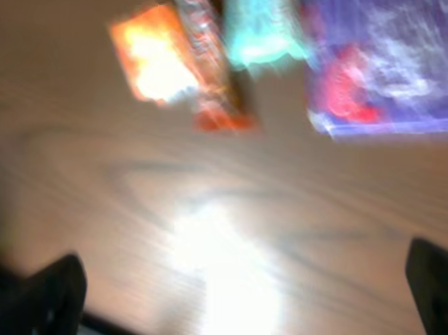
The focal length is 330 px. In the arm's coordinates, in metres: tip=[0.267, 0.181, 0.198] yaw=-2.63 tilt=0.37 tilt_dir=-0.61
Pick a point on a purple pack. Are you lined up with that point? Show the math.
Purple pack: at (410, 57)
Going straight down, the gripper lands at: (274, 169)
Gap right in the picture ~ 0.092 m
Gap up in the picture ~ 0.086 m
Picture right, in the arm's axes = (cos(yaw), sin(yaw)) = (cos(-2.63), sin(-2.63)) = (-0.872, -0.490)
Picture up, in the arm's axes = (-sin(yaw), cos(yaw)) = (0.490, -0.872)
Move = gap right * picture right + gap up * picture up = 0.092 * (-0.872, -0.490) + 0.086 * (0.490, -0.872) = (-0.038, -0.120) m
Goal = tip + move = (0.267, 0.181) + (-0.038, -0.120) = (0.229, 0.061) m
Distance to move = sqrt((-0.038)**2 + (-0.120)**2) = 0.126 m
Lined up (within 0.02 m)? 0.126 >= 0.02, so no
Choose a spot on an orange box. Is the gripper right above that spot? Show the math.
Orange box: at (153, 64)
Going straight down, the gripper lands at: (274, 169)
Gap right in the picture ~ -0.102 m
Gap up in the picture ~ 0.092 m
Picture right, in the arm's axes = (cos(yaw), sin(yaw)) = (cos(-2.63), sin(-2.63)) = (-0.872, -0.490)
Picture up, in the arm's axes = (-sin(yaw), cos(yaw)) = (0.490, -0.872)
Move = gap right * picture right + gap up * picture up = -0.102 * (-0.872, -0.490) + 0.092 * (0.490, -0.872) = (0.134, -0.030) m
Goal = tip + move = (0.267, 0.181) + (0.134, -0.030) = (0.401, 0.151) m
Distance to move = sqrt(0.134**2 + (-0.030)**2) = 0.137 m
Lined up (within 0.02 m)? 0.137 >= 0.02, so no
